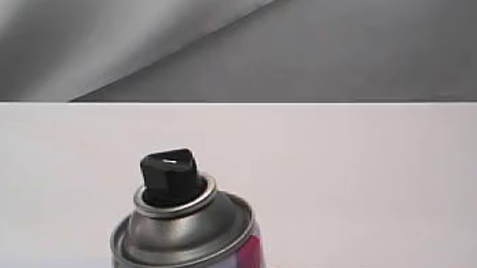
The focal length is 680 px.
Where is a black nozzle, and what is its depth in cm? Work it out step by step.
Location: (175, 183)
Endpoints: (145, 183), (199, 174)
Size in the image = √((199 − 145)² + (183 − 174)²) = 55 px
Actual size ≈ 2.1 cm
Distance = focal length × actual size / size in the image = 680 × 2.1 / 55 = 26.0 cm
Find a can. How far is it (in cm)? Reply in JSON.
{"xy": [187, 250], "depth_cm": 25.9}
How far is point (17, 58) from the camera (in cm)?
103.8
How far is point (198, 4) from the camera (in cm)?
96.3
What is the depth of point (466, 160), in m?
0.57
